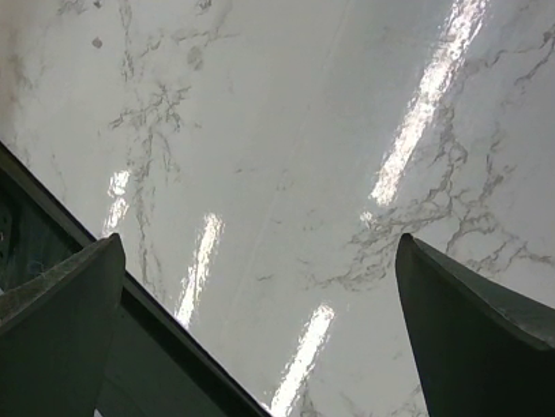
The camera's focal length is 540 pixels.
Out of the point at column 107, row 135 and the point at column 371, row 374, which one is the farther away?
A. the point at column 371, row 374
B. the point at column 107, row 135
B. the point at column 107, row 135
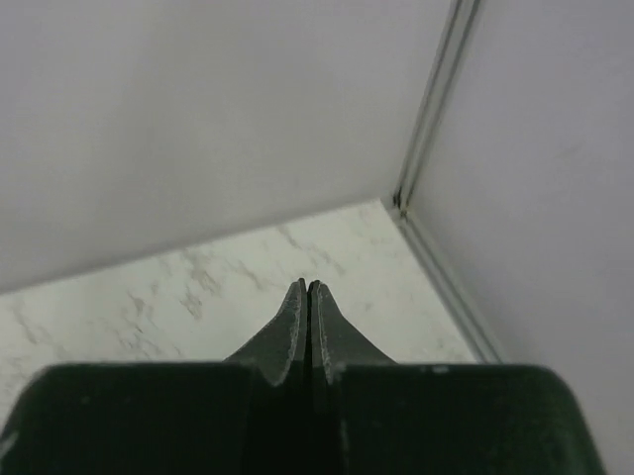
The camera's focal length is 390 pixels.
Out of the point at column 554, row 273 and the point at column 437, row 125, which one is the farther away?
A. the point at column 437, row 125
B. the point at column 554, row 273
A. the point at column 437, row 125
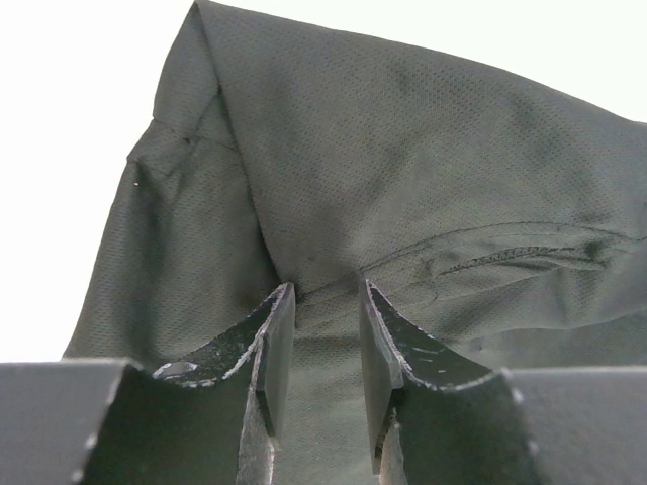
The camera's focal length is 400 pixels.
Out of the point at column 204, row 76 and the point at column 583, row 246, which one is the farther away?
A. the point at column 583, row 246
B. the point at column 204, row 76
A. the point at column 583, row 246
